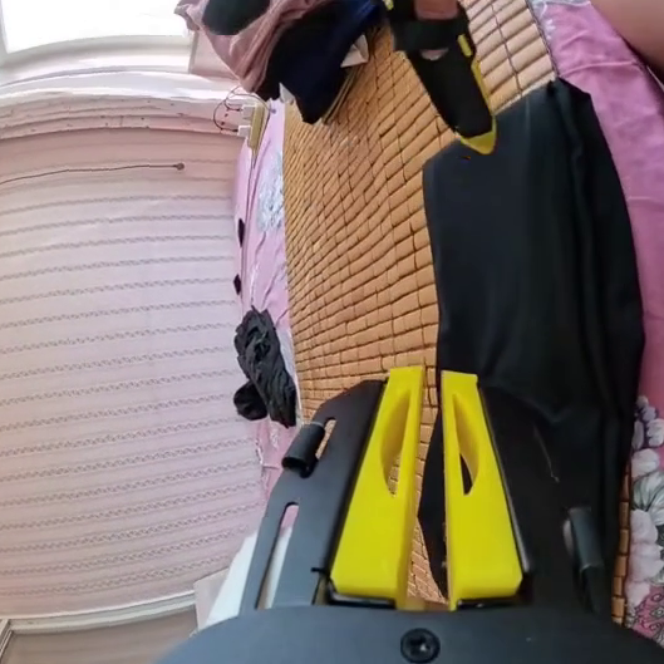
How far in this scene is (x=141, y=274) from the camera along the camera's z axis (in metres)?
1.88

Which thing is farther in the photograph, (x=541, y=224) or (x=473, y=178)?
(x=473, y=178)

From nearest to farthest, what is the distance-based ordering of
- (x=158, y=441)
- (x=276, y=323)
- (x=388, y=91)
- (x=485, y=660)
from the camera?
1. (x=485, y=660)
2. (x=388, y=91)
3. (x=276, y=323)
4. (x=158, y=441)

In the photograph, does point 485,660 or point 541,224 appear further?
point 541,224

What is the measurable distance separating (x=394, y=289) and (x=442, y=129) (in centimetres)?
20.9

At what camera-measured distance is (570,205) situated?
0.657 feet

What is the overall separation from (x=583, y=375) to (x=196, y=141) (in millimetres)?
2447

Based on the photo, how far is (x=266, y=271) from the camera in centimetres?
123.0

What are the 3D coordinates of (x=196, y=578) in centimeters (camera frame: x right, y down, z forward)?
(-87.2, 133.8, 169.8)

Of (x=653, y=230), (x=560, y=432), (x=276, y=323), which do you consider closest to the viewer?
(x=653, y=230)

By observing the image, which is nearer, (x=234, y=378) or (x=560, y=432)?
(x=560, y=432)

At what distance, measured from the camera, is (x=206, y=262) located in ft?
6.60

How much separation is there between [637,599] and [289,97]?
2.920 feet

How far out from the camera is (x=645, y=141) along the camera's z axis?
0.556ft

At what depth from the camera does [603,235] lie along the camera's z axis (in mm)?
189

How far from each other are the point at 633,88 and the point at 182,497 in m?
2.21

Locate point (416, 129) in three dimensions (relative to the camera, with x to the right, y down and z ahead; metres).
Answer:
(0.090, -0.254, 0.398)

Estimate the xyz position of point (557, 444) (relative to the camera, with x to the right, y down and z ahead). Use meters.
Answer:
(0.168, 0.085, 0.220)

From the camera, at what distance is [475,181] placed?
0.30 m

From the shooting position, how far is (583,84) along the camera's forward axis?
195 millimetres

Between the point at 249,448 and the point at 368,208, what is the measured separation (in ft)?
5.67

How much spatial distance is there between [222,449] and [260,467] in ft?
0.82

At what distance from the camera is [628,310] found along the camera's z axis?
0.575 feet
